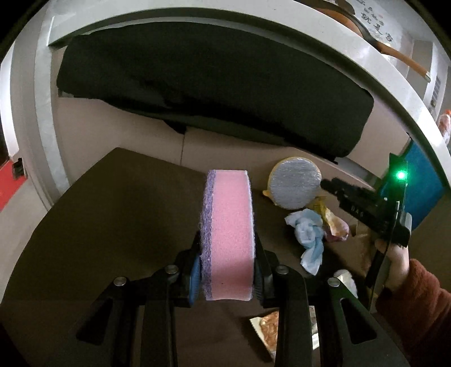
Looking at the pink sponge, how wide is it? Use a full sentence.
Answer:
The width across the pink sponge works out to 0.028 m.
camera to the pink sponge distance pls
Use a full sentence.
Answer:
As far as I can tell, the pink sponge is 0.084 m from the camera.
